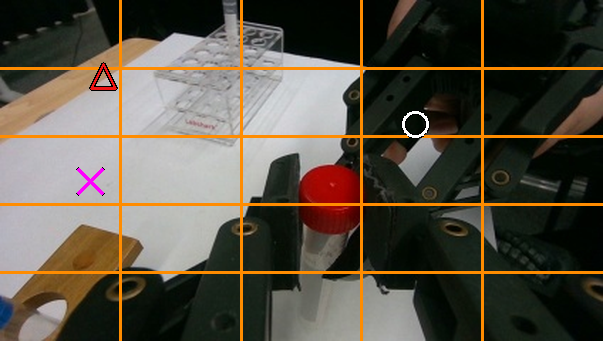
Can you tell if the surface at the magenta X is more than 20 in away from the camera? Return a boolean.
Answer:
False
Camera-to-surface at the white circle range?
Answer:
I'd estimate 5.8 in.
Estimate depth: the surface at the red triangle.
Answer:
About 18.5 in.
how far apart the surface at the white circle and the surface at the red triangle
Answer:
Approximately 19.6 in.
